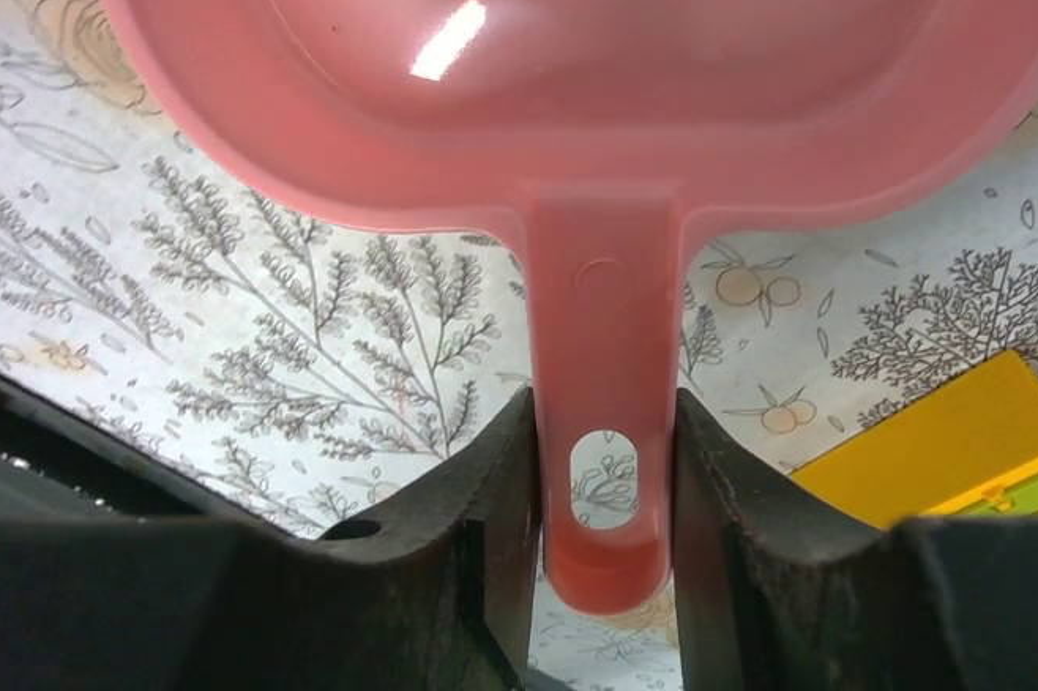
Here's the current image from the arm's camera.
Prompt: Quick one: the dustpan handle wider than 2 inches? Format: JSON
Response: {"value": false}

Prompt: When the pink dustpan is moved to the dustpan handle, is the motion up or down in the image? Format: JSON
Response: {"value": "down"}

